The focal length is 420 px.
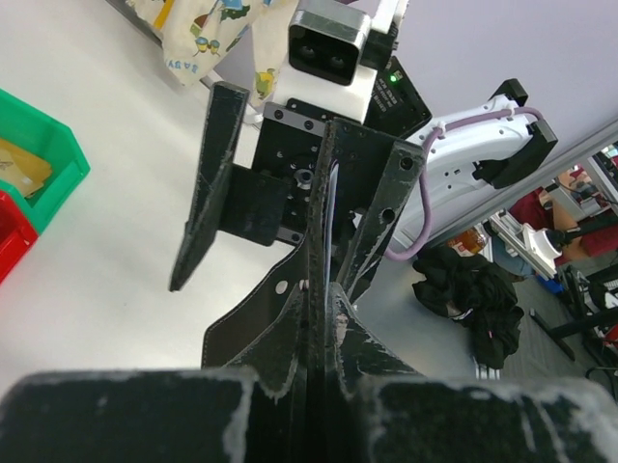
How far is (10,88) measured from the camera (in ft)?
1.886

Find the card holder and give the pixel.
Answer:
(266, 307)

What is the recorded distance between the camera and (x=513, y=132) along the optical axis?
453 millimetres

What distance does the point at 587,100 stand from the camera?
0.740 meters

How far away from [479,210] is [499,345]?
32.1cm

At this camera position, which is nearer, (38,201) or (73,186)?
(38,201)

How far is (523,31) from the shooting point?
70.1 cm

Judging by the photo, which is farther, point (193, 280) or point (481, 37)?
point (481, 37)

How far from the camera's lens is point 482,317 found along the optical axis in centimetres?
95.2

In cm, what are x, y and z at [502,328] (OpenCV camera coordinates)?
(45.7, 22.9, 96.6)

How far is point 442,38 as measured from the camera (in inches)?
29.24

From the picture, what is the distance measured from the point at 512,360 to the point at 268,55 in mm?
2902

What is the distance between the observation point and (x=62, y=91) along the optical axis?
0.624 m

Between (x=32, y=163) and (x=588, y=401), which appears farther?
(x=32, y=163)

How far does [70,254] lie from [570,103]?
0.851 metres

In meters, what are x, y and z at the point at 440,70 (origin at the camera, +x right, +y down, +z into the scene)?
(0.249, -0.304, 0.779)

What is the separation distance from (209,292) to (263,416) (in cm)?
58.4

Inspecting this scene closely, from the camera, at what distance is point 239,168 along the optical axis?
274mm
